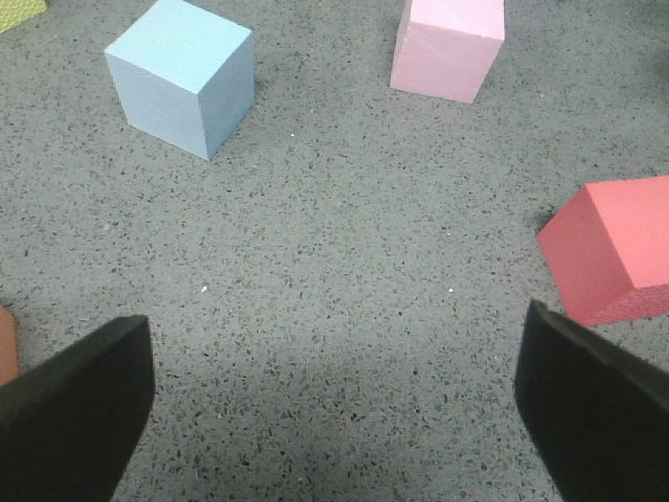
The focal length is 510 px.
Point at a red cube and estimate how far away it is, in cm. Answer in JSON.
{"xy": [617, 252], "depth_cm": 26.0}
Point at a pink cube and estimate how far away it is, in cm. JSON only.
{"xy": [448, 47], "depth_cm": 33.9}
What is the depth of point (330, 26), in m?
0.404
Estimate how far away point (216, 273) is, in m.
0.291
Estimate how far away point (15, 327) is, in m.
0.264
